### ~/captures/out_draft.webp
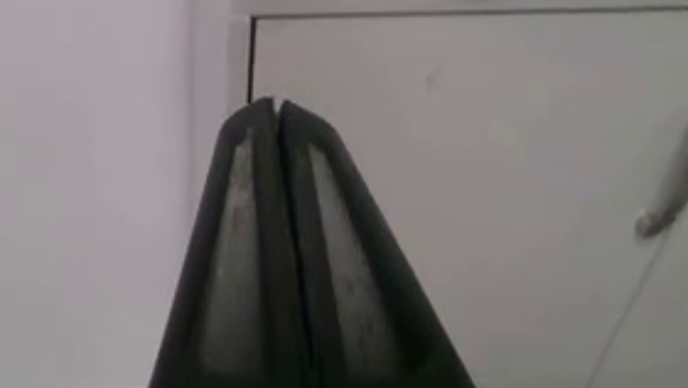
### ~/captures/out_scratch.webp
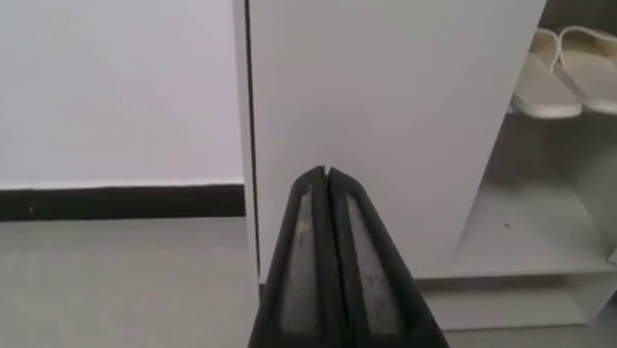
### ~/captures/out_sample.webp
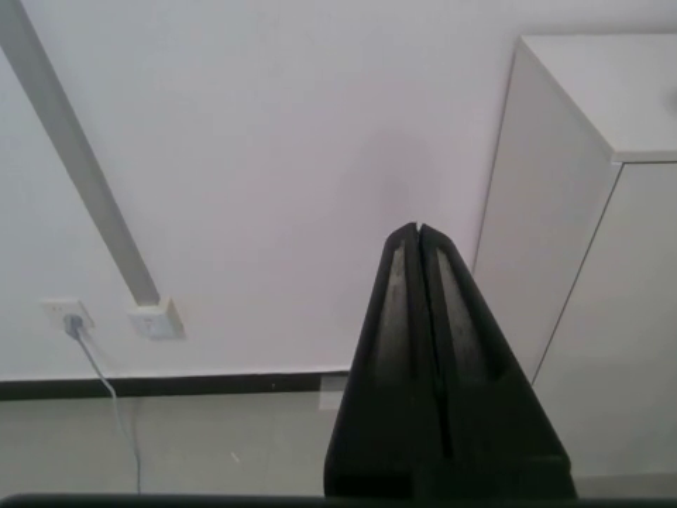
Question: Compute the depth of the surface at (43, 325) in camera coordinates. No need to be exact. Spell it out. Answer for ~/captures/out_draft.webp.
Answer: Six hundred thirty-three millimetres.

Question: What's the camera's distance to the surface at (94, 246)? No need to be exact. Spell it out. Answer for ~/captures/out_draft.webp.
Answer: Five hundred eighty-six millimetres.

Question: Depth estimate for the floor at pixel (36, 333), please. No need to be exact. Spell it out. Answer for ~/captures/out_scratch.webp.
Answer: Five hundred seventeen millimetres.

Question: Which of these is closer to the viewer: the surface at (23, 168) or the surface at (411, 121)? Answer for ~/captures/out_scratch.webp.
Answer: The surface at (411, 121).

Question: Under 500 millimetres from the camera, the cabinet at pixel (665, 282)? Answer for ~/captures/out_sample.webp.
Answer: Yes.

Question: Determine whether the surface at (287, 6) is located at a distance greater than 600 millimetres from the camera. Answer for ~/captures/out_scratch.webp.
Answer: No.

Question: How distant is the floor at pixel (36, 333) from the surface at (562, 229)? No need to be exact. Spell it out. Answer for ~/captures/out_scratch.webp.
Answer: Five hundred seventy-nine millimetres.

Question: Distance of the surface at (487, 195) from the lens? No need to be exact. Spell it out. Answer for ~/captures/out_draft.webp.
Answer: Three hundred thirty-two millimetres.

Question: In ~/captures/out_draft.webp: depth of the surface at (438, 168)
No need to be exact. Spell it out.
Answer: Three hundred fifteen millimetres.

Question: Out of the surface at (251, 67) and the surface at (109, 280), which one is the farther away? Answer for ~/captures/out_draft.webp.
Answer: The surface at (109, 280).

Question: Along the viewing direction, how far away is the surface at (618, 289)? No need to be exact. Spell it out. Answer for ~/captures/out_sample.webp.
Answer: Three hundred thirteen millimetres.

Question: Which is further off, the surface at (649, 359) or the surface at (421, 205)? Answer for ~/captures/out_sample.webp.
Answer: The surface at (421, 205).

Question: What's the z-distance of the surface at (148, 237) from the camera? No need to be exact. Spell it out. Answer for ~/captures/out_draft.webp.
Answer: Five hundred ninety millimetres.

